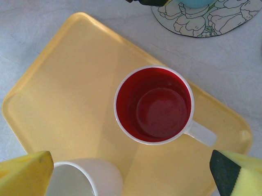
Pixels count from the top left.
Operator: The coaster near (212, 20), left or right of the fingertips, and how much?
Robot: Right by 0.129 m.
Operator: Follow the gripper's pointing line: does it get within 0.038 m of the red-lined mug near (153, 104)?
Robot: No.
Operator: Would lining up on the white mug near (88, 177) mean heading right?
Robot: No.
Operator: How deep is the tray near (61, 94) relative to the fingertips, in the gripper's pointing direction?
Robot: 0.211 m.
